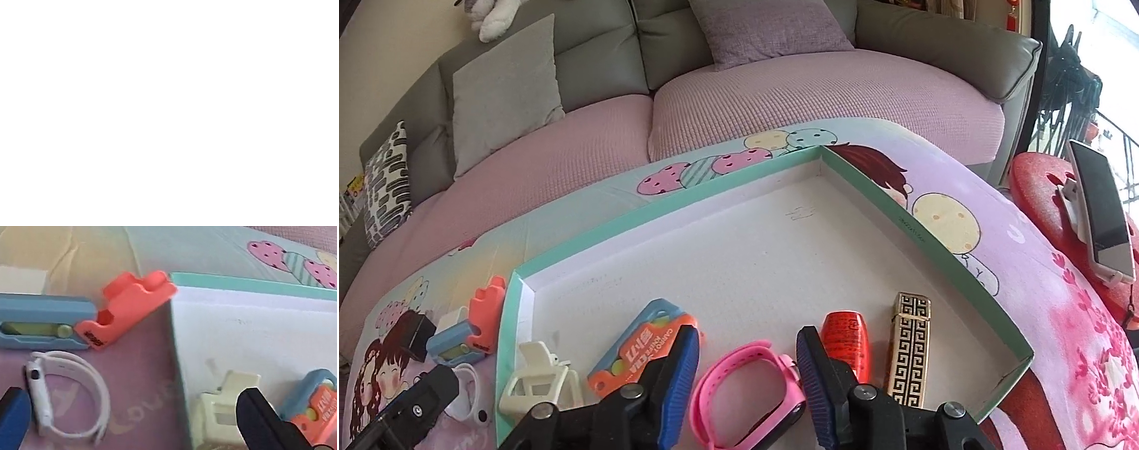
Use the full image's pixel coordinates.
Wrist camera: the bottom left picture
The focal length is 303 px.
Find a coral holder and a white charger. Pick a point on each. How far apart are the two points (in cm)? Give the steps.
Coral holder: at (130, 305), depth ~ 19.3 cm
White charger: at (15, 283), depth ~ 20.2 cm
Difference across the image ~ 8.3 cm
Depth difference = 20.2 - 19.3 = 0.9 cm
Straight-line distance = sqrt(difference across the image**2 + depth difference**2) = sqrt(8.3**2 + 0.9**2) = 8.3 cm
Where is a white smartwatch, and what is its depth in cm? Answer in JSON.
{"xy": [66, 398], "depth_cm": 18.0}
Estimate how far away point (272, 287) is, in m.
0.244
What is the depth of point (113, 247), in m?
0.279
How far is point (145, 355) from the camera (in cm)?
21.1
